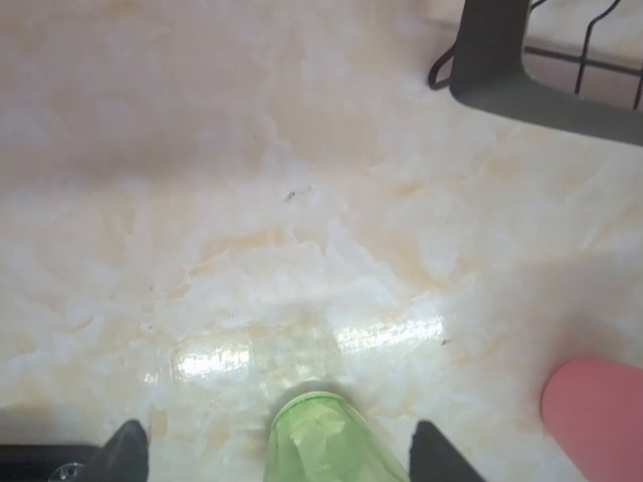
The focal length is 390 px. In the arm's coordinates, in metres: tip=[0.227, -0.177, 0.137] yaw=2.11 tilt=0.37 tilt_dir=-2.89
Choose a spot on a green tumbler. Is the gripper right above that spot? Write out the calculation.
Green tumbler: at (329, 481)
Spot straight below the gripper: (252, 288)
Error right in the image ≈ 0.028 m
Error up in the image ≈ -0.056 m
Image right, in the arm's axes = (cos(yaw), sin(yaw)) = (cos(2.11), sin(2.11)) = (-0.513, 0.858)
Image up, in the arm's axes = (-sin(yaw), cos(yaw)) = (-0.858, -0.513)
Move = error right · image right + error up · image up = 0.028 · (-0.513, 0.858) + (-0.056) · (-0.858, -0.513) = (0.034, 0.053) m
Target = tip + move = (0.227, -0.177) + (0.034, 0.053) = (0.261, -0.124) m
Length of the move = √(0.034² + 0.053²) = 0.063 m
Lined up (within 0.02 m)? 0.063 ≥ 0.02, so no
